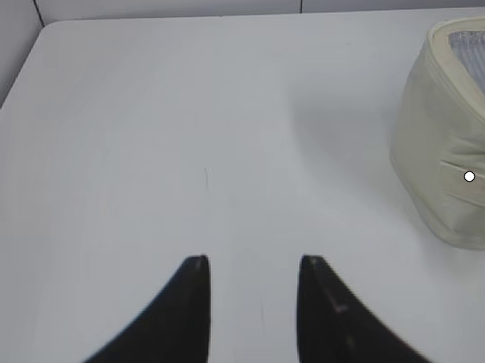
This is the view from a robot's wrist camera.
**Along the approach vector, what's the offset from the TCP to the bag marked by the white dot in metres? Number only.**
0.228

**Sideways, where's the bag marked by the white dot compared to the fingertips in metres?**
0.166 right

